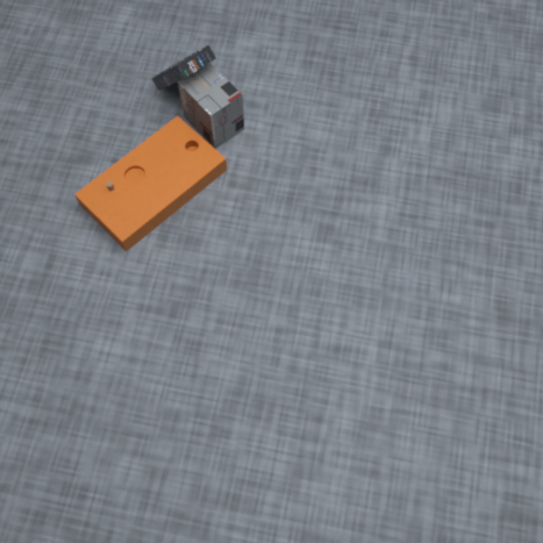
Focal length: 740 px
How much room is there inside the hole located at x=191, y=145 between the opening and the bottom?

About 11 mm

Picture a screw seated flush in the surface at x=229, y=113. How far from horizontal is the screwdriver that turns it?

About 0 deg

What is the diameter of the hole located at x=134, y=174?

About 22 mm

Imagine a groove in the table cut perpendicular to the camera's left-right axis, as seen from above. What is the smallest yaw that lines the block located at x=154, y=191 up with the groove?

About 46 deg

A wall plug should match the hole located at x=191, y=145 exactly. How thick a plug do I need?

About 14 mm

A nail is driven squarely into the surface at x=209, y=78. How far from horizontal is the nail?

About 90 deg

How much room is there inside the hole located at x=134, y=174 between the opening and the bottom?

About 5 mm

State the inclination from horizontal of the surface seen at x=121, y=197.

About 0 deg

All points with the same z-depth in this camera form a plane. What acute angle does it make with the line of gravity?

About 65 deg

